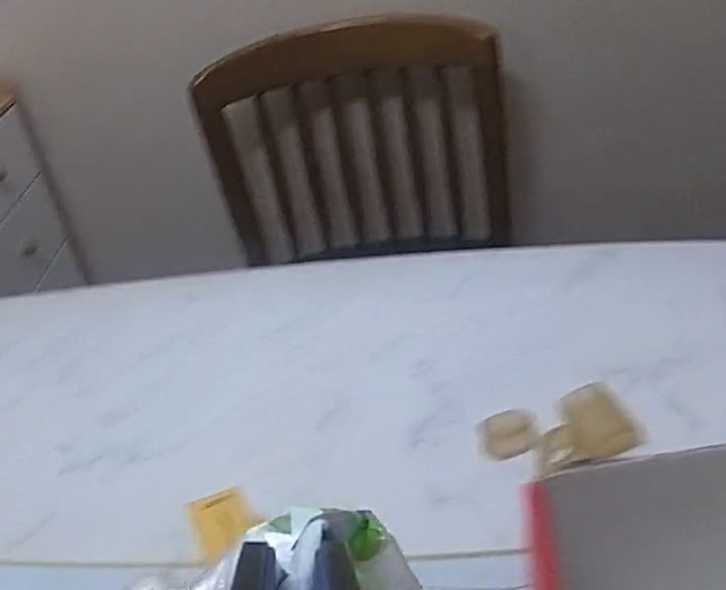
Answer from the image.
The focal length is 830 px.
(1) What's the length of the vector from point 316,366 to point 149,217? [feet] Roughly is fine. Number only.
Solution: 3
(2) Does the camera see point 67,103 at a greater distance than point 316,366?
Solution: yes
(3) Is point 336,347 set back farther from the camera than point 134,274?
Solution: no
(4) Where along the depth axis is point 149,217, counting from the camera? [feet] Roughly is fine. Number only.
Solution: 5
(5) Tell me the distance from the viewpoint to point 673,22. [feet] Roughly is fine. Number only.
Solution: 4
(6) How much is the distance from point 134,274 to point 209,549? [feet] Roughly is fine. Number only.
Solution: 4
